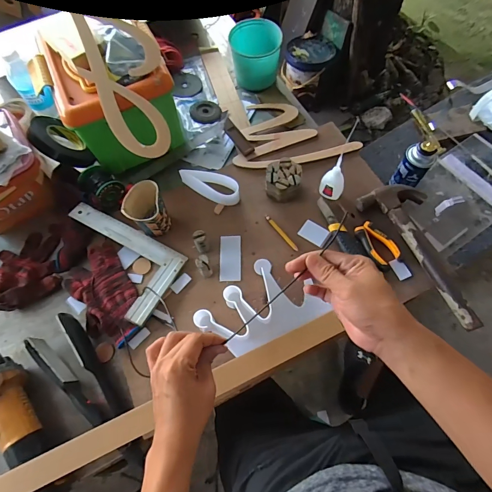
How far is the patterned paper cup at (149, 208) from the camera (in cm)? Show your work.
Opposite edges: (136, 182), (156, 236)
Actual span: about 11.1 cm
Span in the image = sqrt((156 - 136)^2 + (236 - 182)^2) = 58 px
Focal length: about 320 px
Depth = focal length * actual span / span in the image = 320 * 11.1 / 58 = 61.2 cm
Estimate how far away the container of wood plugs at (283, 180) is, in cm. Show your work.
Opposite edges: (283, 158), (283, 202)
Actual span: about 8.9 cm
Span in the image = 202 - 158 = 44 px
Depth = focal length * actual span / span in the image = 320 * 8.9 / 44 = 64.7 cm
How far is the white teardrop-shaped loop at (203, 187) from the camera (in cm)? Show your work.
Opposite edges: (179, 175), (240, 195)
Actual span: about 13.2 cm
Span in the image = sqrt((240 - 179)^2 + (195 - 175)^2) = 64 px
Depth = focal length * actual span / span in the image = 320 * 13.2 / 64 = 66.0 cm
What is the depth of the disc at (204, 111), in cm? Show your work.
Opposite edges: (189, 112), (222, 112)
Actual span: about 8.1 cm
Span in the image = 222 - 189 = 33 px
Depth = focal length * actual span / span in the image = 320 * 8.1 / 33 = 78.5 cm
